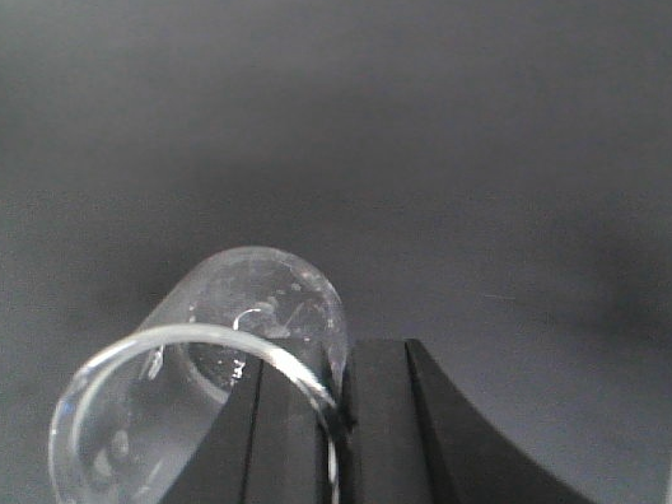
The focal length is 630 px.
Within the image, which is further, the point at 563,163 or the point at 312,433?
the point at 563,163

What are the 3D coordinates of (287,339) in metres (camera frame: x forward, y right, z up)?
(0.107, -0.008, -0.015)

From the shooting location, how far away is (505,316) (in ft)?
1.231

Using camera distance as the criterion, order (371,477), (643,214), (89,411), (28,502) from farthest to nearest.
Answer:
(643,214)
(28,502)
(89,411)
(371,477)

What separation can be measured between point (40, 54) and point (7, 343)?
9.60 inches

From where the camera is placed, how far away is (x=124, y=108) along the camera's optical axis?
1.556 ft

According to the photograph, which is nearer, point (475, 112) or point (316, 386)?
point (316, 386)

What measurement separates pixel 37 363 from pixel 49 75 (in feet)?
0.773

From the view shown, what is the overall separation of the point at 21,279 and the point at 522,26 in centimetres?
39.9

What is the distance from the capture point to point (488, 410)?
35.1 cm

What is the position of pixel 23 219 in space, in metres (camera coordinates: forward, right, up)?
(0.436, -0.215, 0.023)

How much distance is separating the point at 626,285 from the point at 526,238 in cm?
6.2

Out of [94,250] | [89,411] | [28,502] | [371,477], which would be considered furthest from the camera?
[94,250]

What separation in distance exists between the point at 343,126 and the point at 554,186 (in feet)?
0.493

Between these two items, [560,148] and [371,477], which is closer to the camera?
[371,477]

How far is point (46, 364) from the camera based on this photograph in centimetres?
39.2

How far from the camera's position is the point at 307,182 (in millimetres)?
433

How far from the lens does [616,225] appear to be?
0.395 m

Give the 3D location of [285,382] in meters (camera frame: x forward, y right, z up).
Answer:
(0.098, -0.008, -0.020)

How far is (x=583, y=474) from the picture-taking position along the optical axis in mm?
338

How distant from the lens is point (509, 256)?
1.287 feet

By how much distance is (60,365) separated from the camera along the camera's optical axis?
39.2 centimetres

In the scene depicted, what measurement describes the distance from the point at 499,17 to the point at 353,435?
1.488ft
